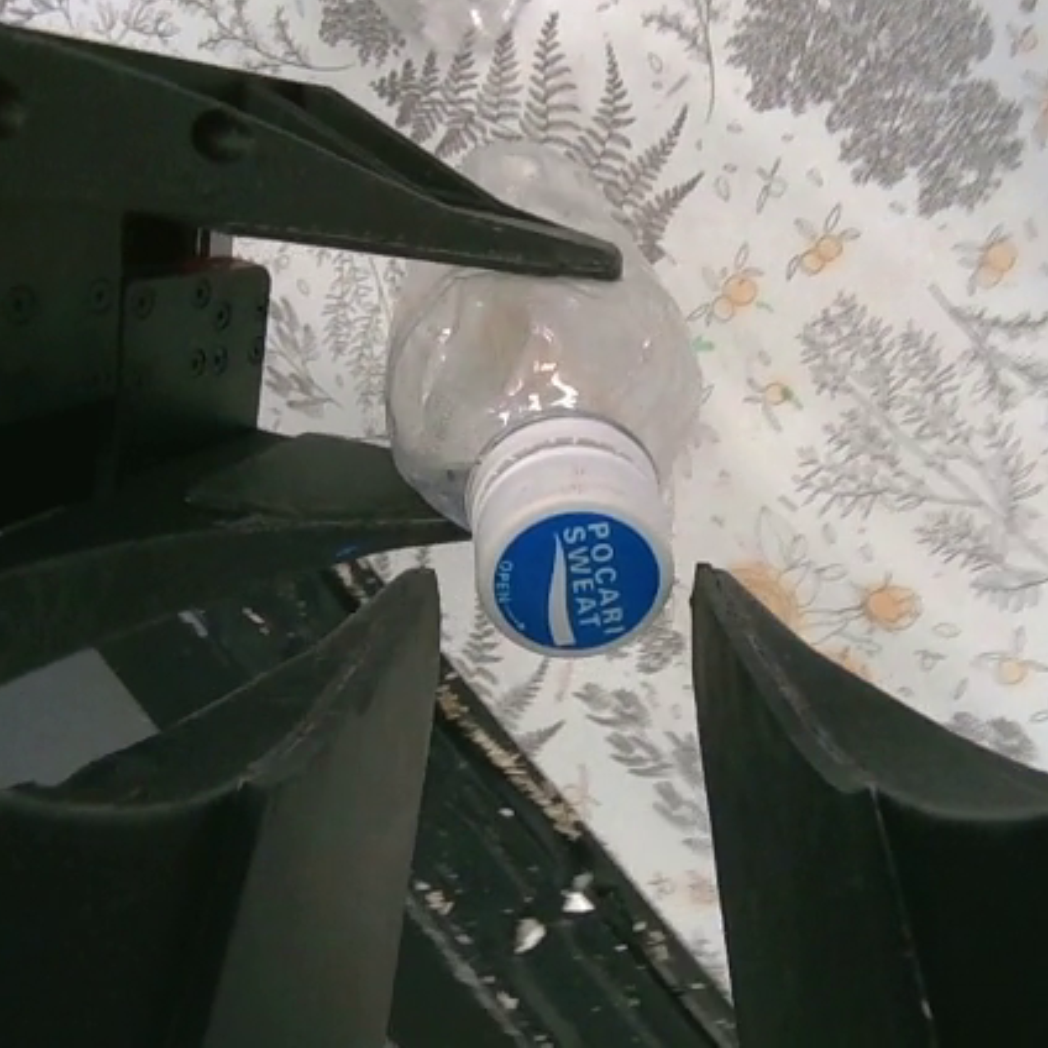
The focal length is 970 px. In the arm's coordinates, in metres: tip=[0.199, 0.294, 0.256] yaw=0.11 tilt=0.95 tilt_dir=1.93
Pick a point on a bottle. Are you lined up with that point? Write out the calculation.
Bottle: pixel (542, 394)
Going straight down, the gripper lands at: (565, 590)
Offset right in the picture ≈ -0.009 m
Offset up in the picture ≈ 0.032 m
Picture right, in the arm's axes = (cos(yaw), sin(yaw)) = (cos(0.11), sin(0.11)) = (0.994, 0.110)
Picture up, in the arm's axes = (-sin(yaw), cos(yaw)) = (-0.110, 0.994)
Move = offset right * picture right + offset up * picture up = -0.009 * (0.994, 0.110) + 0.032 * (-0.110, 0.994) = (-0.012, 0.031) m
Goal = tip + move = (0.199, 0.294) + (-0.012, 0.031) = (0.187, 0.325) m
Distance to move = sqrt((-0.012)^2 + 0.031^2) = 0.033 m
Lined up (within 0.02 m)? 0.033 >= 0.02, so no
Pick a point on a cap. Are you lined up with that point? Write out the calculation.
Cap: pixel (564, 493)
Going straight down, the gripper lands at: (565, 590)
Offset right in the picture ≈ 0.005 m
Offset up in the picture ≈ 0.016 m
Picture right, in the arm's axes = (cos(yaw), sin(yaw)) = (cos(0.11), sin(0.11)) = (0.994, 0.110)
Picture up, in the arm's axes = (-sin(yaw), cos(yaw)) = (-0.110, 0.994)
Move = offset right * picture right + offset up * picture up = 0.005 * (0.994, 0.110) + 0.016 * (-0.110, 0.994) = (0.003, 0.016) m
Goal = tip + move = (0.199, 0.294) + (0.003, 0.016) = (0.202, 0.310) m
Distance to move = sqrt(0.003^2 + 0.016^2) = 0.016 m
Lined up (within 0.02 m)? 0.016 < 0.02, so yes
